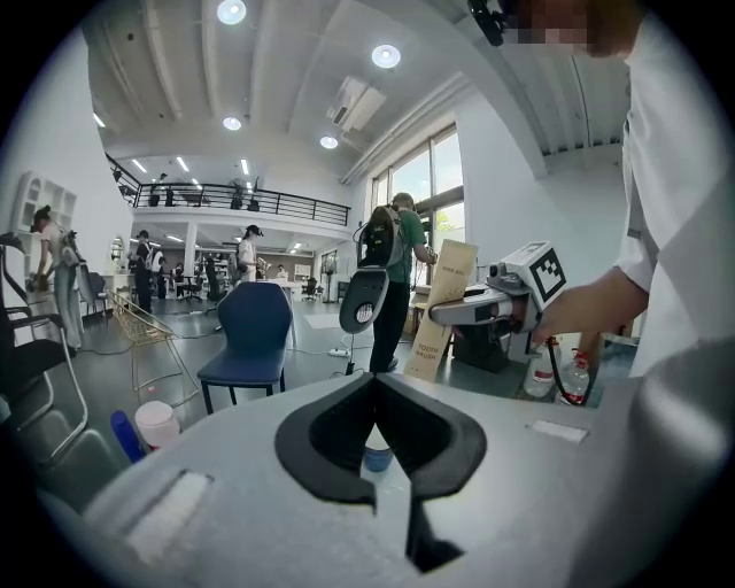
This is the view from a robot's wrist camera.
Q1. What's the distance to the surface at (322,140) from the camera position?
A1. Approx. 398 cm.

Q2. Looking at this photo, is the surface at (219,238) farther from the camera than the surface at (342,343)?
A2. Yes.

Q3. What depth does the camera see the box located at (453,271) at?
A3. Approx. 22 cm.

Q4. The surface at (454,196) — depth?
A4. Approx. 291 cm.

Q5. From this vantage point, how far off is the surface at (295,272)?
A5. Approx. 689 cm.

